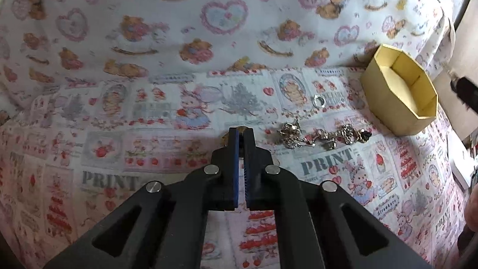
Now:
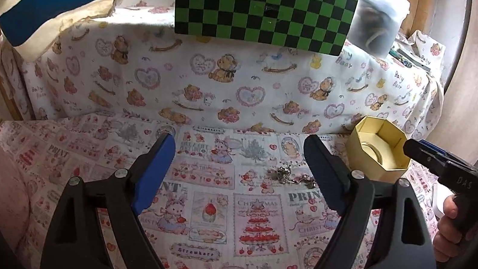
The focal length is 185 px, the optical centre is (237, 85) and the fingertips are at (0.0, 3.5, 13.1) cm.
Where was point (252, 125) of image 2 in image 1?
[233, 62]
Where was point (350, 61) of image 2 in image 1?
out of view
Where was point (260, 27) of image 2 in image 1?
out of view
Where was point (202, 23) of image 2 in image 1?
out of view
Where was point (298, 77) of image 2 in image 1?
out of view
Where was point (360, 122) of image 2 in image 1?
[377, 51]
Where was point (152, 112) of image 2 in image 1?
[97, 71]
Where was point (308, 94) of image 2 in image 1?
[313, 8]
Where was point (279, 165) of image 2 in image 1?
[281, 119]
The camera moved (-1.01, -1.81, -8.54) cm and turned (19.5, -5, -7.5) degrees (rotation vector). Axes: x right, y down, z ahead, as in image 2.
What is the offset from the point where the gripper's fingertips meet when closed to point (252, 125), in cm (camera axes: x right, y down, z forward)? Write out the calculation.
Same point in image 1: (233, 62)
Lens distortion: small
With the camera's turn undone = (233, 62) rotated by (-19.5, 5, 7.5) degrees = (248, 126)
Disparity in x = 248 − 252 = -4 px, too small to triangulate
Estimated depth ≈ 26.2 cm
Right of the camera = (x − centre x) × depth ÷ focal length = (252 − 237) × 26.2 ÷ 185 = 2.1 cm
Down from the camera = (y − centre y) × depth ÷ focal length = (125 − 85) × 26.2 ÷ 185 = 5.7 cm
Offset = (right, down, depth) − fingertips = (2.1, 5.7, 26.2) − (0.0, 3.5, 13.1) = (2.1, 2.2, 13.1) cm
Would the fingertips close on that exact spot? no
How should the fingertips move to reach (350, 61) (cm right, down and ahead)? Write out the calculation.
Same point in image 1: out of view, so can't triangulate
Estimated depth ≈ 20.5 cm
Right of the camera ≈ 14.5 cm
Down from the camera ≈ -3.1 cm
Offset = (right, down, depth) − fingertips = (14.5, -3.1, 20.5) − (0.0, 3.5, 13.1) = (14.5, -6.6, 7.4) cm
Would the fingertips close on that exact spot? no
